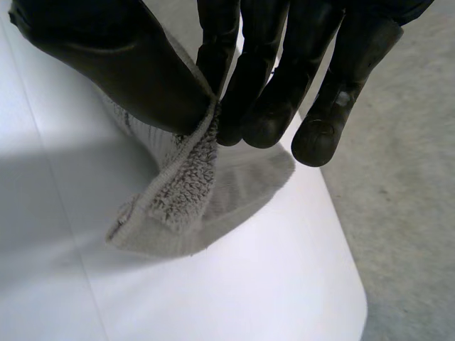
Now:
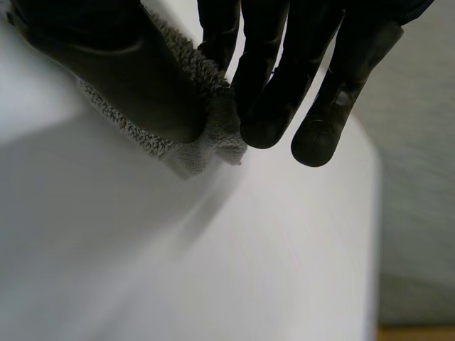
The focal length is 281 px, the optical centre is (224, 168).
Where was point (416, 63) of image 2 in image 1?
[426, 238]
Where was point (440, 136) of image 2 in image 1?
[440, 317]
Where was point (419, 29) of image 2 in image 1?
[434, 209]
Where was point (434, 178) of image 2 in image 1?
out of view
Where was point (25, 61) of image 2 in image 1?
[45, 248]
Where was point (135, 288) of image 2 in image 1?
out of view
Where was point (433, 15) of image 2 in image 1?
[449, 202]
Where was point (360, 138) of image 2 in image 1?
[357, 287]
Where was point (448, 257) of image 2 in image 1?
out of view
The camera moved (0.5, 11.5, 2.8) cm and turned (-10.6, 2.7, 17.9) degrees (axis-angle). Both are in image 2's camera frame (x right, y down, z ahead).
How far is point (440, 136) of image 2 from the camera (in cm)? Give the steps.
In image 1: (440, 317)
Lens distortion: small
Corrected for the turn = (440, 317) rotated by (10.6, -2.7, -17.9) degrees = (433, 190)
Parallax in y = 190 - 136 = 54 px
Pixels from centre = 190 - 168 = 22 px
Depth = (focal length * move down - pixels from centre * move ahead) / parallax = (281 * 11.5 - 22 * 2.8) / 54 = (3231.5 - 61.6) / 54 = 3169.9 / 54 = 58.7 cm
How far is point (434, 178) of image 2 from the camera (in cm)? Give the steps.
In image 1: out of view, so can't triangulate
Estimated depth ~ 62.4 cm
